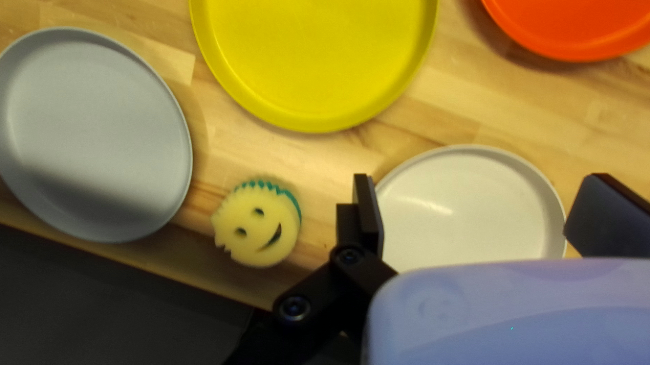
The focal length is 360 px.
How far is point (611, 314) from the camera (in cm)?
6.8
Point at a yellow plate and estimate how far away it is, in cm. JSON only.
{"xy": [315, 61], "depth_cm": 39.6}
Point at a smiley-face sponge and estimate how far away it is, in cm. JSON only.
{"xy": [256, 219], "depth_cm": 42.1}
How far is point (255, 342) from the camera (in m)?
0.089
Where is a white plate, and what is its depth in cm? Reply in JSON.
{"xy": [95, 145], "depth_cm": 44.5}
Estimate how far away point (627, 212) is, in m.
0.122
